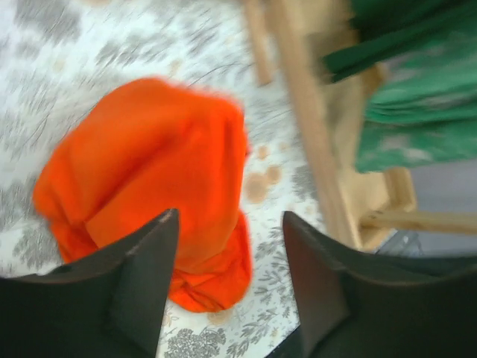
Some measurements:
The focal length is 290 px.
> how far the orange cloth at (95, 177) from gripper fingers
13.7 cm
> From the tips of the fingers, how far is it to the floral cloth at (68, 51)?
27.3 cm
